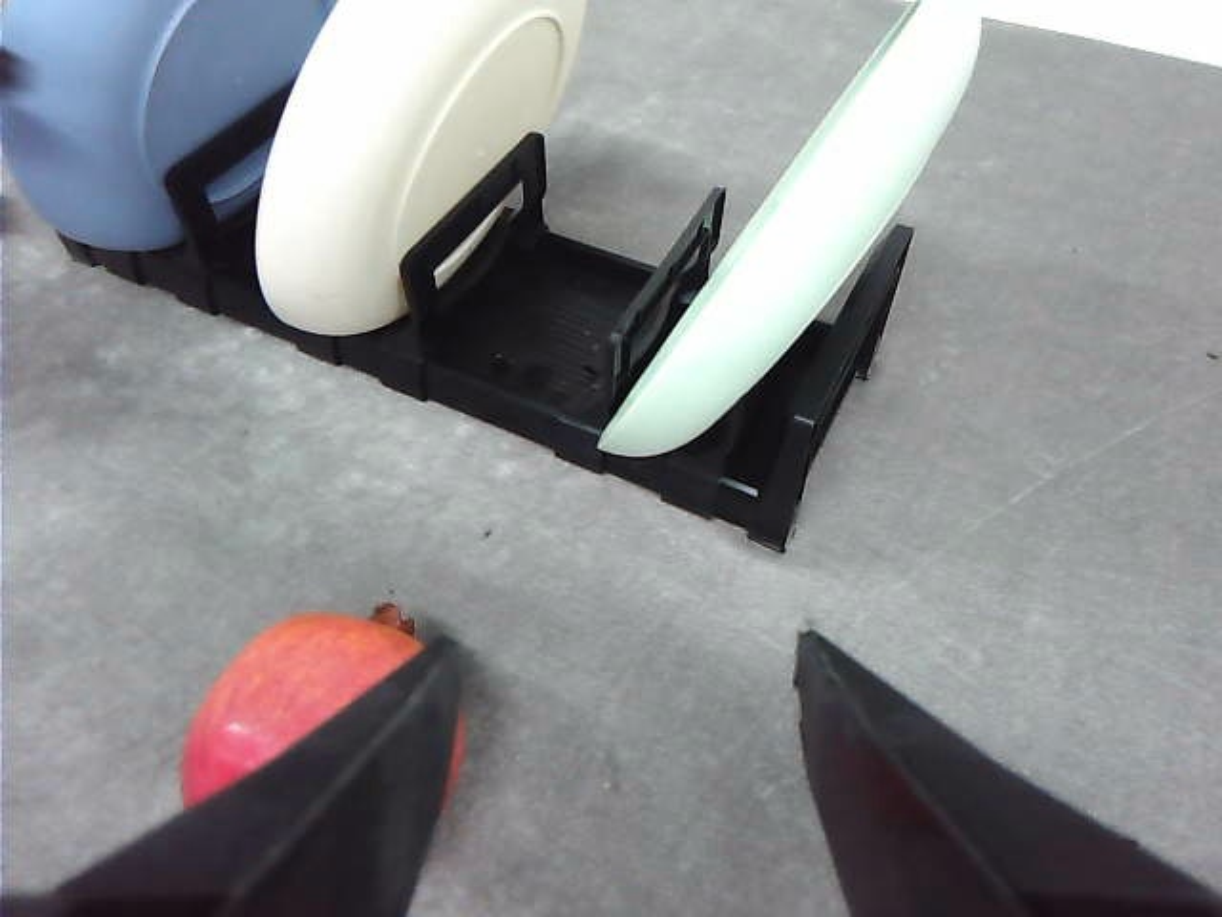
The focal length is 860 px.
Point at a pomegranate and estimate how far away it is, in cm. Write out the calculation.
Location: (308, 667)
Endpoints: (181, 759), (393, 604)
Size in pixels = sqrt((393 - 181)^2 + (759 - 604)^2) = 263 px
Real size: about 7.7 cm
Depth = focal length * real size / size in pixels = 860 * 7.7 / 263 = 25.2 cm
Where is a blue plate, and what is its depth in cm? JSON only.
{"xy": [128, 81], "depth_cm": 31.5}
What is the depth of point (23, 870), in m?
0.27
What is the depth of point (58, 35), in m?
0.29
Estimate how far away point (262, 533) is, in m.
0.35
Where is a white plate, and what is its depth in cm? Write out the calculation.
Location: (842, 191)
Endpoints: (762, 208), (850, 272)
Size in pixels = sqrt((850 - 762)^2 + (272 - 208)^2) = 109 px
Real size: about 3.1 cm
Depth = focal length * real size / size in pixels = 860 * 3.1 / 109 = 24.5 cm
